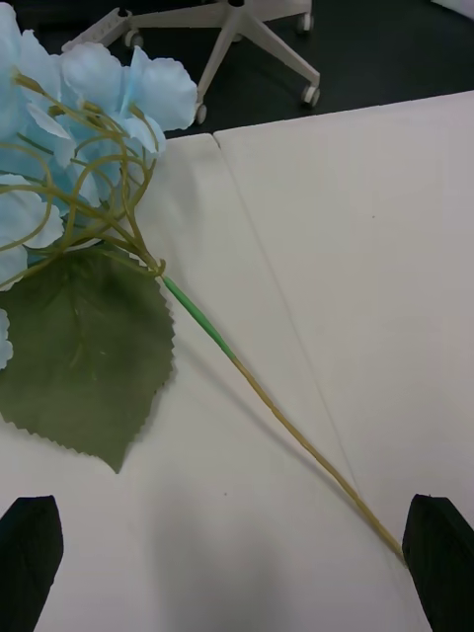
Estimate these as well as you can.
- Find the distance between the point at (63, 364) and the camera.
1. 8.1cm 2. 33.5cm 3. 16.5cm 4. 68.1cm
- 3
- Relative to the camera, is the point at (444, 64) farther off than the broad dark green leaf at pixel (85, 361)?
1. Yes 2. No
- 1
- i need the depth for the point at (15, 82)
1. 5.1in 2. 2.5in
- 1
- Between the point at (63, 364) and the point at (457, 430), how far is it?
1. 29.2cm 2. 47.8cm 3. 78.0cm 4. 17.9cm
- 4
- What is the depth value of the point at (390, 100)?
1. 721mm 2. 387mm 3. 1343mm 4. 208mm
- 3
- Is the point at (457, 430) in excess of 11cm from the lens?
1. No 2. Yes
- 2
